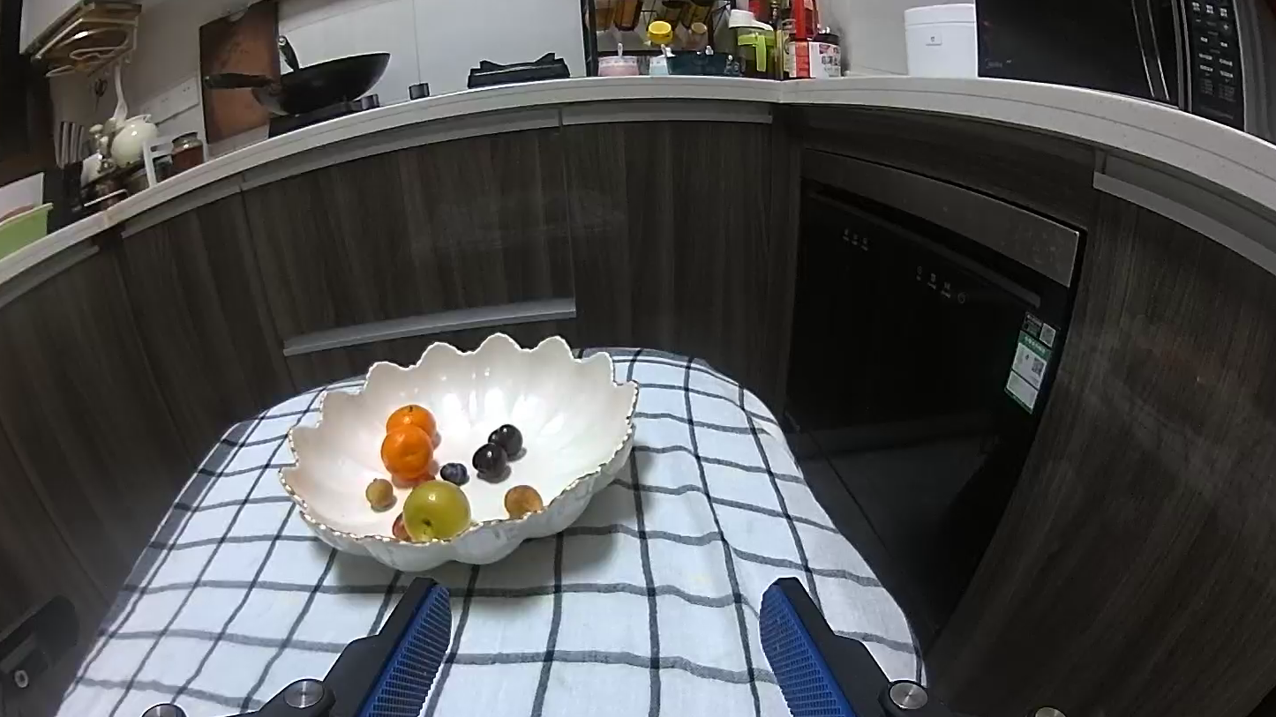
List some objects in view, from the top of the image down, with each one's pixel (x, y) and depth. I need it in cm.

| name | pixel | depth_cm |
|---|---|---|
| white canister | [941, 41] | 58.5 |
| black frying pan | [299, 91] | 81.3 |
| black built-in oven | [930, 326] | 53.8 |
| white scalloped bowl | [574, 420] | 47.0 |
| dark purple grape | [507, 436] | 44.2 |
| dark purple grape | [490, 461] | 42.2 |
| small brown fruit | [379, 493] | 40.1 |
| small brown fruit | [520, 501] | 37.9 |
| green apple | [434, 510] | 34.7 |

